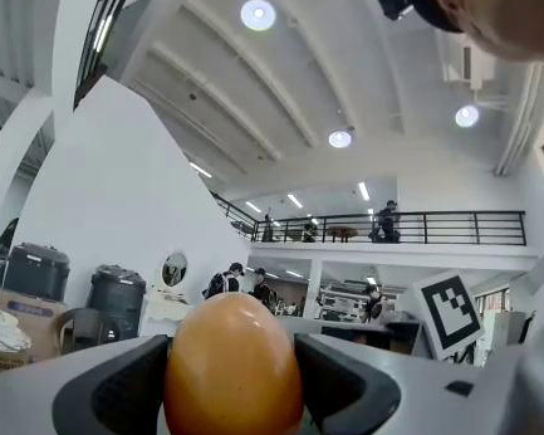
Measured from the camera, the closer of the point at (358,220) and the point at (89,115) is the point at (89,115).
Taking depth into account, the point at (358,220) and the point at (155,91) are 737 centimeters apart.
Along the camera's viewing axis, the point at (155,91) is 460 centimeters out.
Along the camera's viewing axis, the point at (209,265) is 317 centimeters out.
The camera's distance to the point at (79,185) comes out to 157 centimeters.
The point at (320,91) sits 477 centimeters from the camera.
As far as I can tell, the point at (150,195) is 236 centimeters from the camera.
